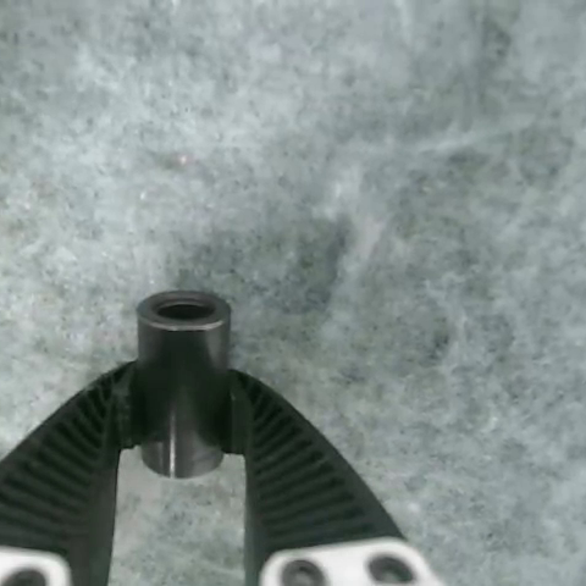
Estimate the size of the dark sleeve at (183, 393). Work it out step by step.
Actual span ≈ 4.0 cm
Opposite edges: (182, 291), (184, 477)
Span in pixels = sqrt((184 - 182)^2 + (477 - 291)^2) = 186 px
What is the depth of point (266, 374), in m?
0.134
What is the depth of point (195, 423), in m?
0.113
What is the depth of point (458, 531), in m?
0.144
